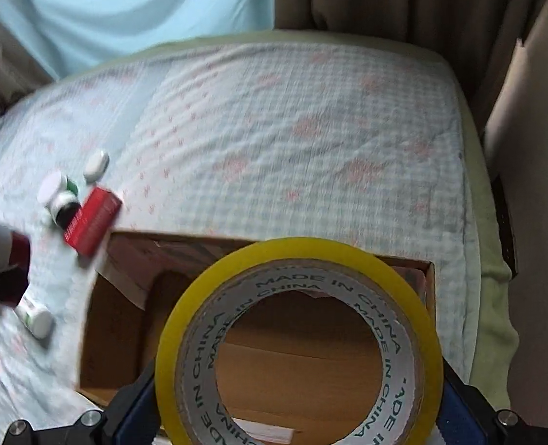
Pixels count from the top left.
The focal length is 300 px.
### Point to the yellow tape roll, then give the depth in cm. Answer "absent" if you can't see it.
(299, 377), 27.8 cm

